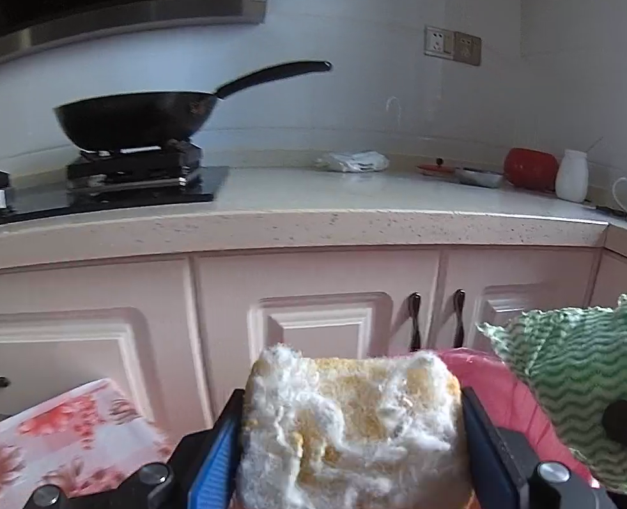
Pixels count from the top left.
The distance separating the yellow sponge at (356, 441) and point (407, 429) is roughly 1.3 cm.
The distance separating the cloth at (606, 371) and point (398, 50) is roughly 98.1 cm.
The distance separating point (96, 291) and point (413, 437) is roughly 41.5 cm.
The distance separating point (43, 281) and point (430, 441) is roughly 45.7 cm.
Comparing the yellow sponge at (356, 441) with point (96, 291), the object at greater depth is point (96, 291).
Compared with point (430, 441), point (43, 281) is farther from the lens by 29.6 cm.
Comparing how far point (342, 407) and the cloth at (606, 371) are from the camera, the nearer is point (342, 407).
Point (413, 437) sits 8.8 cm from the camera.
